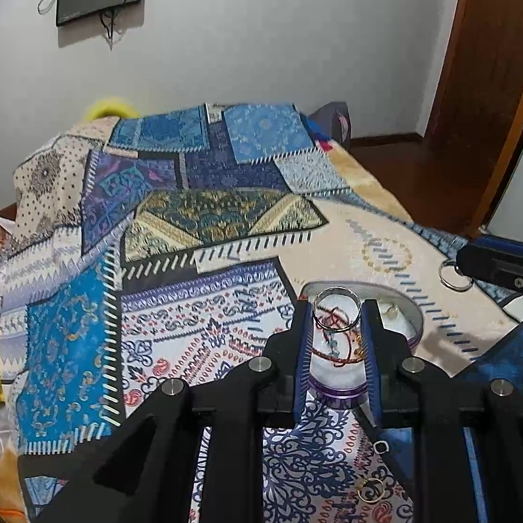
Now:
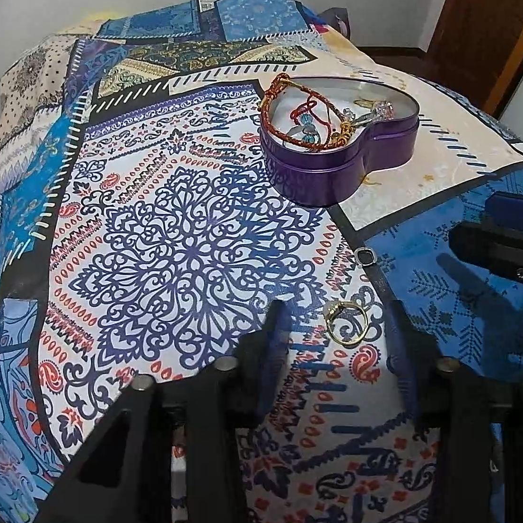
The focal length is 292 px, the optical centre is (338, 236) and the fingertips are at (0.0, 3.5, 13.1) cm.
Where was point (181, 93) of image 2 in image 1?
[208, 272]
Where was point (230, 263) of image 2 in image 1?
[283, 453]
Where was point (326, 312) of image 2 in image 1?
[355, 485]
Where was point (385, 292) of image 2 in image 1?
[395, 468]
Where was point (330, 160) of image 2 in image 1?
[354, 382]
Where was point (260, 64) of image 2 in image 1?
[278, 235]
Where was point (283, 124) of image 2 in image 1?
[314, 337]
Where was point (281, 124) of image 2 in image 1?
[312, 337]
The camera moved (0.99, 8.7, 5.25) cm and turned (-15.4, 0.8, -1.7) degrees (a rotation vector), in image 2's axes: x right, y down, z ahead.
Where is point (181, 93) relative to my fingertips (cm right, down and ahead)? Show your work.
Same point in image 1: (208, 272)
Lens distortion: too large to triangulate
Estimated depth ≈ 21.0 cm
Right of the camera ≈ -14.0 cm
Down from the camera ≈ -12.8 cm
Offset = (right, down, depth) - fingertips = (-14.0, -12.8, 21.0) - (0.0, 3.5, 13.1) = (-14.0, -16.3, 7.9) cm
Would the fingertips close on that exact spot? no
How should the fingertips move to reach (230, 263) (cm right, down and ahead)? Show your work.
Same point in image 1: (283, 453)
Lens distortion: too large to triangulate
Estimated depth ≈ 13.4 cm
Right of the camera ≈ -5.2 cm
Down from the camera ≈ 1.3 cm
Offset = (right, down, depth) - fingertips = (-5.2, 1.3, 13.4) - (0.0, 3.5, 13.1) = (-5.2, -2.2, 0.3) cm
Would the fingertips close on that exact spot? no
